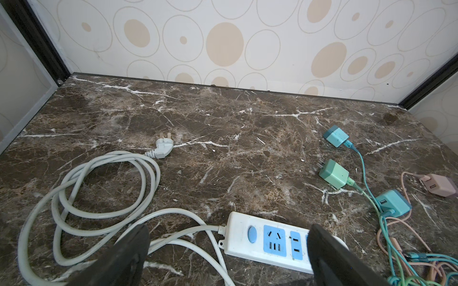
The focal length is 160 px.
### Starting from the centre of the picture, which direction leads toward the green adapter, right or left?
right

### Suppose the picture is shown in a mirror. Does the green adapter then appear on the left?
yes

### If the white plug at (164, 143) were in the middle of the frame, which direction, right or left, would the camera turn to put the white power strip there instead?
right

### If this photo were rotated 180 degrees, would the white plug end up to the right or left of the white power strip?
right

